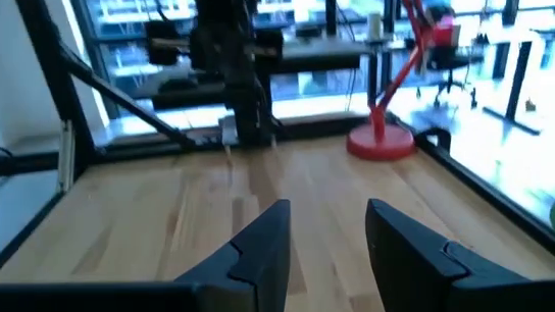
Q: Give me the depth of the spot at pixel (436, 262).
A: 6.4 cm.
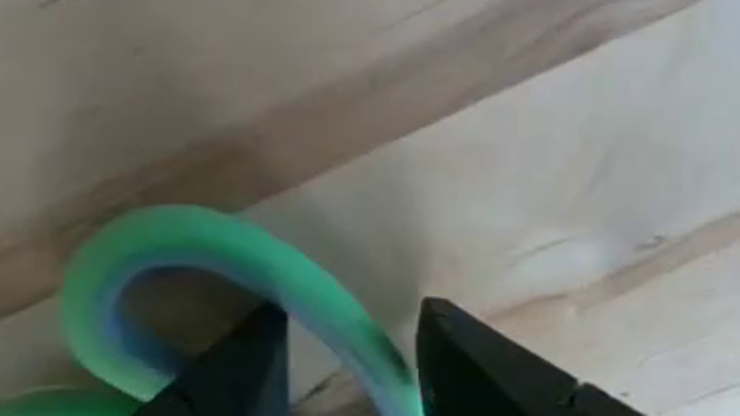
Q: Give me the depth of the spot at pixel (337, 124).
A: 10.5 cm.
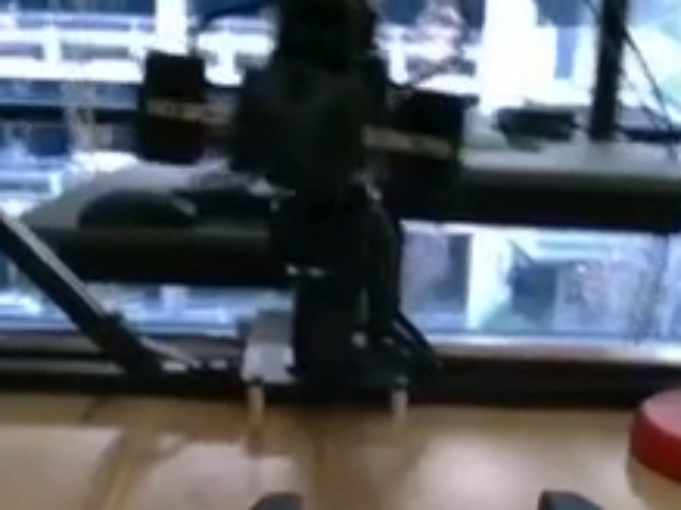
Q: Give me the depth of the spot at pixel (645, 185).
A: 110.8 cm.
